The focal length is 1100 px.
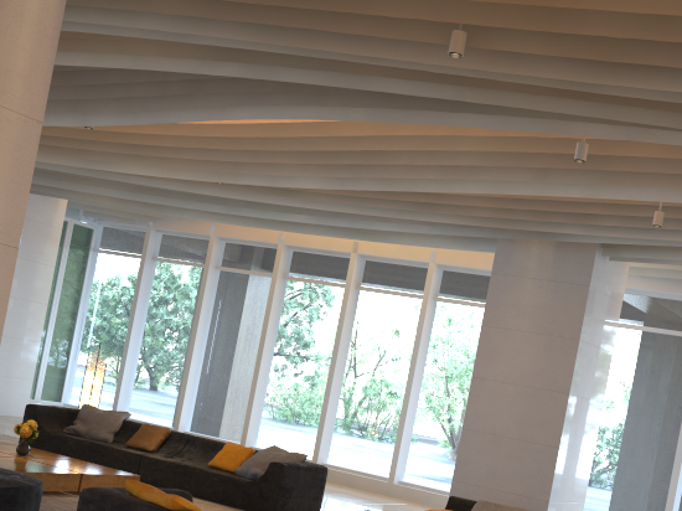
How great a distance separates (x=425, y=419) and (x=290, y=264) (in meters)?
3.54

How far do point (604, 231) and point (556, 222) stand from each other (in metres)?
0.59

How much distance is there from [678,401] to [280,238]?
686 cm

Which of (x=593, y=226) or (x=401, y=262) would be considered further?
(x=401, y=262)

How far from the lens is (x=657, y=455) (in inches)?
557

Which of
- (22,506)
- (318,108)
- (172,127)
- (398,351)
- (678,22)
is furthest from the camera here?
(398,351)

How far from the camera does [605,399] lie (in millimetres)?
14671

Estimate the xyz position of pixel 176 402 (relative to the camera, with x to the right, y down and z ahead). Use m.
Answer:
(-2.74, 2.46, 18.53)

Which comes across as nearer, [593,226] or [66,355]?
[593,226]

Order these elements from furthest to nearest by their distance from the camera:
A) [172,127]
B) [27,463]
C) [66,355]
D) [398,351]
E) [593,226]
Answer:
[66,355], [398,351], [172,127], [593,226], [27,463]

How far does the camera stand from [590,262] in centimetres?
1239

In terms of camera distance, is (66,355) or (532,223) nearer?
(532,223)

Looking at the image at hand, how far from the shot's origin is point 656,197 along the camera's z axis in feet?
29.9

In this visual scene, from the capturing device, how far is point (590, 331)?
1255 centimetres

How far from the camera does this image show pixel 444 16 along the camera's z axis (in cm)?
650

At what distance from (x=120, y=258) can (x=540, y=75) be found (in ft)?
46.5

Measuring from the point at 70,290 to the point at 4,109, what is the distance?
14.4m

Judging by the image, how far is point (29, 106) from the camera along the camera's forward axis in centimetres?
558

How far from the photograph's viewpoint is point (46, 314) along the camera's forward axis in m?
19.1

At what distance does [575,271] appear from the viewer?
12464mm

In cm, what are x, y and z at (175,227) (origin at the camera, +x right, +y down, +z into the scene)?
(-275, -44, 1895)

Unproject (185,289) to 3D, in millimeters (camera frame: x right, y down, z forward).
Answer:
(-2599, 593, 18891)

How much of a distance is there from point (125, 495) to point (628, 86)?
12.8 feet
